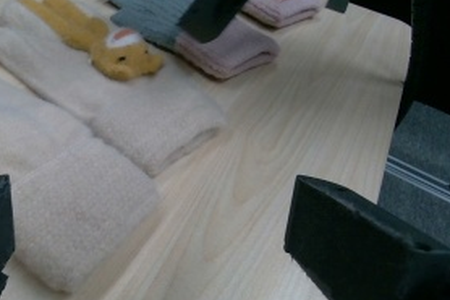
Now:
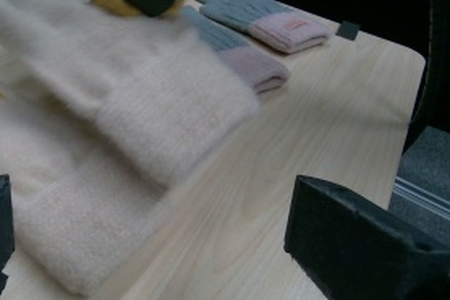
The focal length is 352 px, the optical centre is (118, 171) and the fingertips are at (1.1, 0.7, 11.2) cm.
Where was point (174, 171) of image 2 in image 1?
[150, 160]
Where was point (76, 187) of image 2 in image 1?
[56, 175]
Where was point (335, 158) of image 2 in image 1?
[327, 136]
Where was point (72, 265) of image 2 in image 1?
[52, 260]
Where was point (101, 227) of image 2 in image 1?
[83, 219]
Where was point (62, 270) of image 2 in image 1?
[42, 266]
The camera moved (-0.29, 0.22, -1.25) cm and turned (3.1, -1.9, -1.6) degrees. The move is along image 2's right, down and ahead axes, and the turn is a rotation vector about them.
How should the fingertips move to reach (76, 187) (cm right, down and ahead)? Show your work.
Match in image 1: (56, 175)
Lens distortion: small
With the camera's turn undone = (56, 175) rotated by (-3.1, 1.9, 1.6) degrees = (68, 192)
Shift in x = 68 − 76 = -8 px, too small to triangulate
Estimated depth ≈ 19.2 cm
Right of the camera = (x − centre x) × depth / focal length = (76 − 118) × 19.2 / 352 = -2.3 cm
Down from the camera = (y − centre y) × depth / focal length = (187 − 171) × 19.2 / 352 = 0.9 cm
Offset = (right, down, depth) − fingertips = (-2.3, 0.9, 19.2) − (1.1, 0.7, 11.2) = (-3.4, 0.2, 8.0) cm
Between the fingers? no
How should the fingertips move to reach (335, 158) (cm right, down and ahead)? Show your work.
Match in image 1: (327, 136)
Lens distortion: small
With the camera's turn undone = (327, 136) rotated by (-3.1, 1.9, 1.6) degrees = (343, 161)
Shift in x = 343 − 335 = 8 px, too small to triangulate
Estimated depth ≈ 24.6 cm
Right of the camera ≈ 15.4 cm
Down from the camera ≈ -0.9 cm
Offset = (right, down, depth) − fingertips = (15.4, -0.9, 24.6) − (1.1, 0.7, 11.2) = (14.3, -1.6, 13.4) cm
Between the fingers? no
